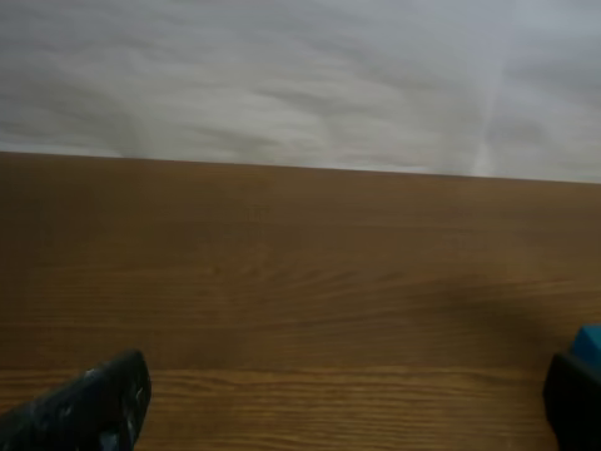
What is the current distance between the fingertips and the blue cube seen at column 597, row 348, in millimeters? 308 mm
